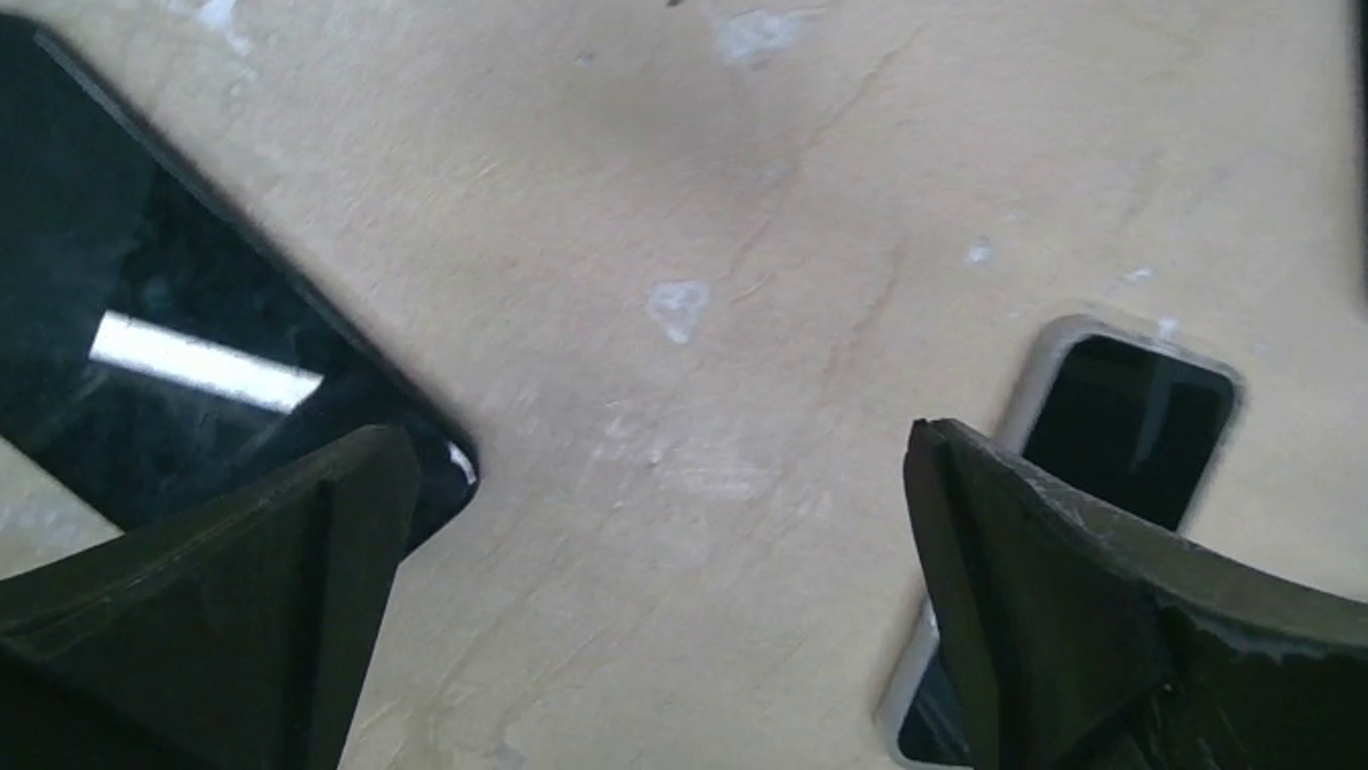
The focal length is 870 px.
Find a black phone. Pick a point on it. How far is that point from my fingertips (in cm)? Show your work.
Where the fingertips would meet: pixel (662, 440), depth ≈ 14.8 cm
Black phone: pixel (61, 275), depth ≈ 18.5 cm
Forward = object depth - fingertip depth = 18.5 - 14.8 = 3.7 cm
Right of the fingertips ≈ -13.2 cm
Down from the fingertips ≈ -2.9 cm
Straight-line distance = √(forward² + right² + down²) = √(3.7² + (-13.2)² + (-2.9)²) = 14.0 cm
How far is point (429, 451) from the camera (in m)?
0.211
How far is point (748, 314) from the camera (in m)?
0.230
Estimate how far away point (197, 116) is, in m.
0.189
